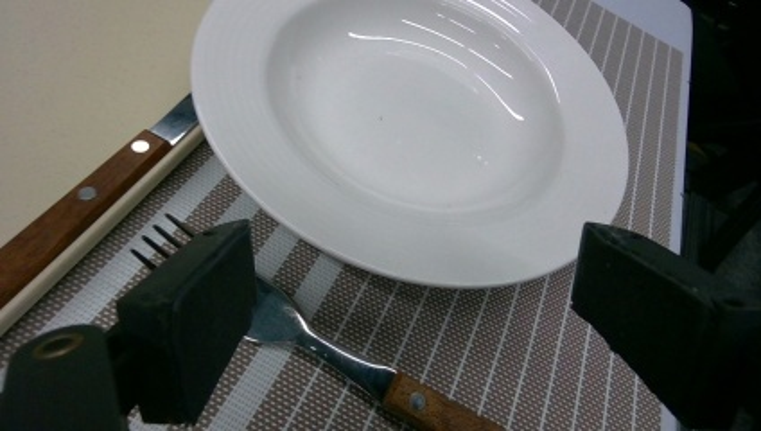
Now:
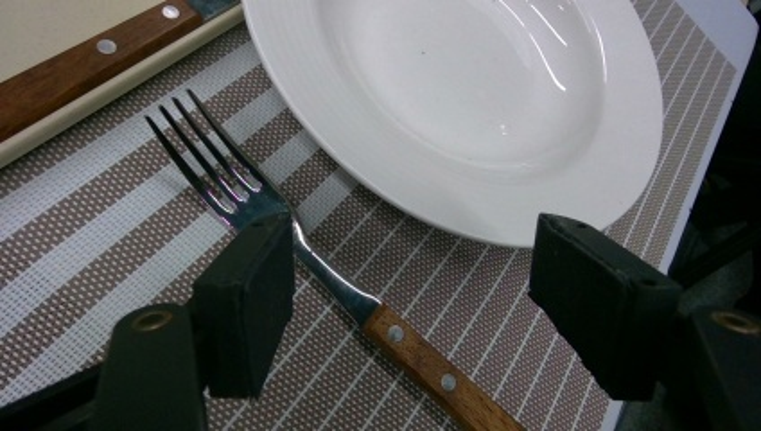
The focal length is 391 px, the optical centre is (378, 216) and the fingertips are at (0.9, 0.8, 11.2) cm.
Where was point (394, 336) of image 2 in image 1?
[417, 404]
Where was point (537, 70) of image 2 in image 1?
[493, 106]
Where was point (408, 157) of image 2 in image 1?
[386, 223]
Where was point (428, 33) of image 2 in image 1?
[381, 99]
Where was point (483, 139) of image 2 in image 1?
[460, 183]
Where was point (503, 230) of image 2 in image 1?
[498, 270]
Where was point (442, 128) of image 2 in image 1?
[417, 184]
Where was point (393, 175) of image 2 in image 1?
[375, 245]
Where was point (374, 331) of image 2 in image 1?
[395, 404]
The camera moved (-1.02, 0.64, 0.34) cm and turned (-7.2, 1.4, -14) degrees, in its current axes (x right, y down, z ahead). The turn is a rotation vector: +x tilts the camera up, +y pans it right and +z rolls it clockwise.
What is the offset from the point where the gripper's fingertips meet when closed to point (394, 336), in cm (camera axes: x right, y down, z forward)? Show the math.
Match in image 1: (417, 404)
Lens distortion: small
Without the rotation = (417, 404) rotated by (7.2, -1.4, 14) degrees = (367, 349)
Disparity in x = 367 - 394 = -27 px
Pixels from centre = 367 - 378 = -11 px
Depth = (focal length * move right - pixels from centre * move ahead) / disparity = (391 * (-1.02) - (-11) * 0.34) / (-27) = (-398.82 - (-3.74)) / (-27) = -395.08 / (-27) = 14.6 cm
Right of the camera = (x - centre x) * depth / focal length = (394 - 378) * 14.6 / 391 = 0.6 cm
Down from the camera = (y - centre y) * depth / focal length = (336 - 216) * 14.6 / 391 = 4.5 cm
Offset = (right, down, depth) - fingertips = (0.6, 4.5, 14.6) - (0.9, 0.8, 11.2) = (-0.3, 3.7, 3.4) cm
If I closed now, would that point be between the fingertips? no
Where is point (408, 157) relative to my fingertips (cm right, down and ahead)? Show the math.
Match in image 1: (386, 223)
Lens distortion: small
Without the rotation = (386, 223) rotated by (7.2, -1.4, 14) degrees = (381, 175)
Disparity in x = 381 - 408 = -27 px
Pixels from centre = 381 - 378 = 3 px
Depth = (focal length * move right - pixels from centre * move ahead) / disparity = (391 * (-1.02) - 3 * 0.34) / (-27) = (-398.82 - 1.02) / (-27) = -399.84 / (-27) = 14.8 cm
Right of the camera = (x - centre x) * depth / focal length = (408 - 378) * 14.8 / 391 = 1.1 cm
Down from the camera = (y - centre y) * depth / focal length = (157 - 216) * 14.8 / 391 = -2.2 cm
Offset = (right, down, depth) - fingertips = (1.1, -2.2, 14.8) - (0.9, 0.8, 11.2) = (0.2, -3.0, 3.6) cm
If I closed now, would that point be between the fingertips? no
